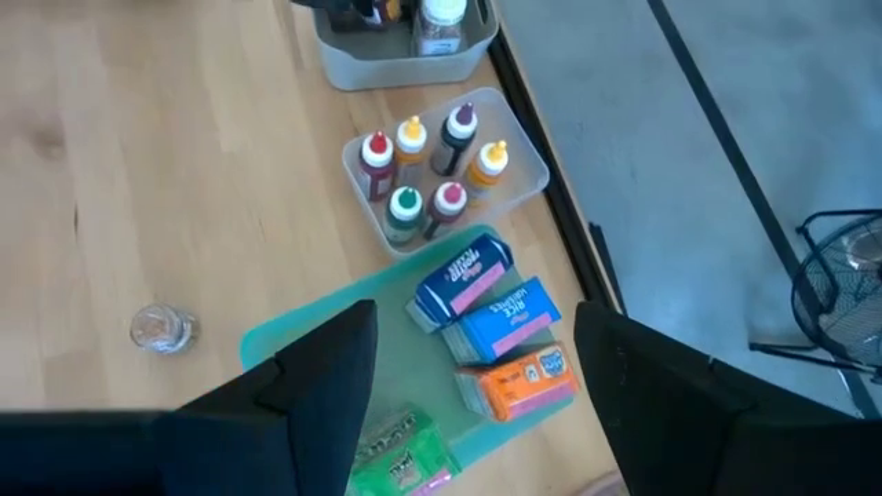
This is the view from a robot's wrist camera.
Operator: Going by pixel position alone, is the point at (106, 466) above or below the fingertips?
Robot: below
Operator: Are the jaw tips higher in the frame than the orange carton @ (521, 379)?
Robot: yes
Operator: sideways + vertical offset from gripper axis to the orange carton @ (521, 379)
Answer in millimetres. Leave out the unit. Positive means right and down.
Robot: 52, 159
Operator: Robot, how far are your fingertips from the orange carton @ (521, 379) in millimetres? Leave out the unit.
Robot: 251
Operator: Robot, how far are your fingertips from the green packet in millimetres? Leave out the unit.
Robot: 245
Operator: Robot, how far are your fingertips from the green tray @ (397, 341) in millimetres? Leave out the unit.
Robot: 358
